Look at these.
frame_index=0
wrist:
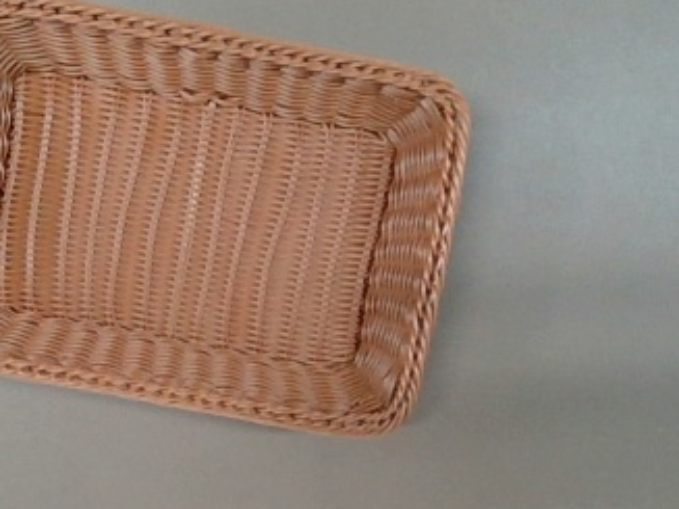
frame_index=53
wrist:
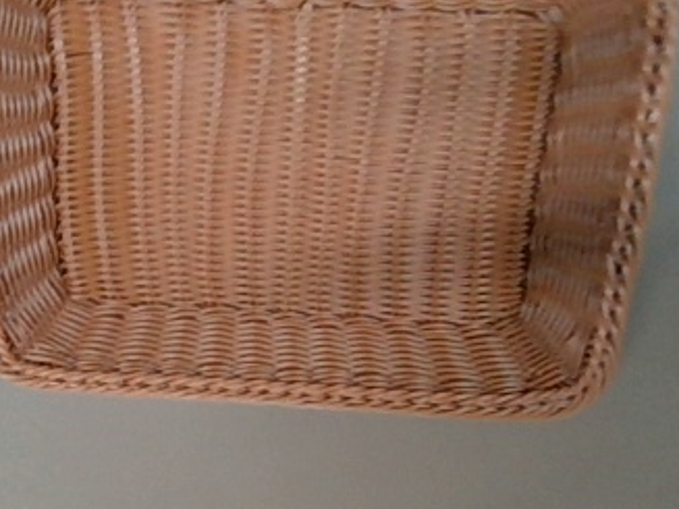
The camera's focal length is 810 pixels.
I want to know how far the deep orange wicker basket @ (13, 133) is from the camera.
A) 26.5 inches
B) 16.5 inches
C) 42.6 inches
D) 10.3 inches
B
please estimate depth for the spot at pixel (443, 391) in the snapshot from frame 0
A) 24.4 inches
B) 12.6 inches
A
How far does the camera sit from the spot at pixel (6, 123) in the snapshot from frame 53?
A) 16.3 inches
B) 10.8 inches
A
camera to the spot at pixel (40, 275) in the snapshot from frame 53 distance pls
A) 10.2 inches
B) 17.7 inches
B
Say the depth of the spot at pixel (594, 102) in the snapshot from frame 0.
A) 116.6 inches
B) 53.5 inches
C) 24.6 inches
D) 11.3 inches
C
